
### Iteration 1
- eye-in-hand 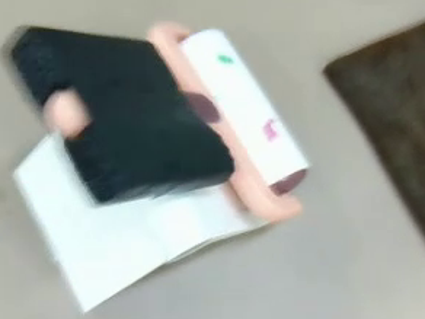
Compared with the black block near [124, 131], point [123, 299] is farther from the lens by 4.3 in.
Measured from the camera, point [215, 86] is 12.1 in away.
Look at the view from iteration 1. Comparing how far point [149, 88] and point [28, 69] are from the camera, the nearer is point [28, 69].

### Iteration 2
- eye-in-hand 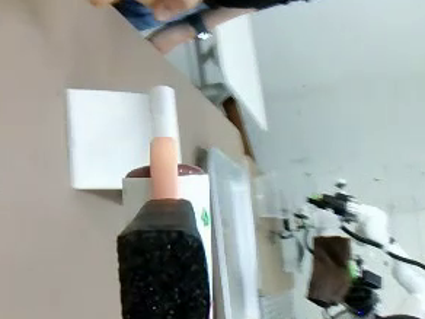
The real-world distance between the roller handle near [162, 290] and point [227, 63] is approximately 53.6 in.
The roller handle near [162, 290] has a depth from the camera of 4.1 in.
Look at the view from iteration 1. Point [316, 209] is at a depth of 14.1 in.
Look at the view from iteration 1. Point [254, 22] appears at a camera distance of 15.8 in.
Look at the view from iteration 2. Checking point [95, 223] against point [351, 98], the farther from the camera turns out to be point [351, 98].
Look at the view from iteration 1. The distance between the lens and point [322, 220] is 14.0 in.
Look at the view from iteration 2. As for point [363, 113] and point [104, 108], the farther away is point [363, 113].
